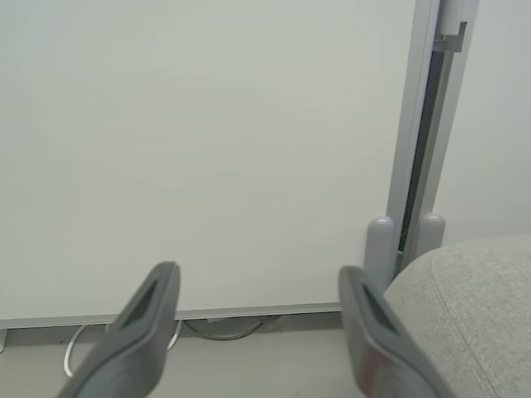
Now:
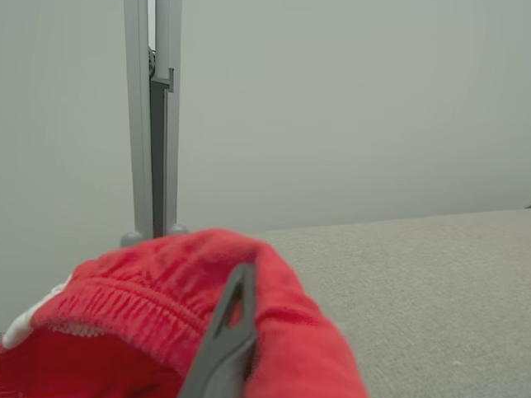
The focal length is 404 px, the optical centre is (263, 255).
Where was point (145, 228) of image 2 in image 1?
[396, 214]
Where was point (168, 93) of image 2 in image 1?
[454, 54]
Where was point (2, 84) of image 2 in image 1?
[282, 52]
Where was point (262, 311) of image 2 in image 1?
moved
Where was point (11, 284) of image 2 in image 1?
[255, 262]
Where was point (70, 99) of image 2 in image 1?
[345, 66]
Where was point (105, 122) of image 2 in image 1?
[376, 92]
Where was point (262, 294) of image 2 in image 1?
moved
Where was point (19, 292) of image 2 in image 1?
[261, 271]
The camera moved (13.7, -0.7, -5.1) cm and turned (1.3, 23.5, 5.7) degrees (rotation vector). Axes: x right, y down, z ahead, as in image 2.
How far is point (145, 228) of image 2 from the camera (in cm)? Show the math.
Same point in image 1: (396, 214)
Lens distortion: small
Without the rotation = (396, 214) rotated by (-1.3, -23.5, -5.7) degrees = (222, 221)
Parallax in x = 222 - 145 = 77 px
Pixels from centre = 222 - 263 = -41 px
Depth = (focal length · move right - pixels from centre · move ahead) / parallax = (404 · 13.7 - (-41) · (-5.1)) / 77 = (5534.8 - 209.1) / 77 = 5325.7 / 77 = 69.2 cm
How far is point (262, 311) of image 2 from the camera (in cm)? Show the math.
Same point in image 1: it moved, so can't triangulate
Depth by eye ≈ 8.0 cm
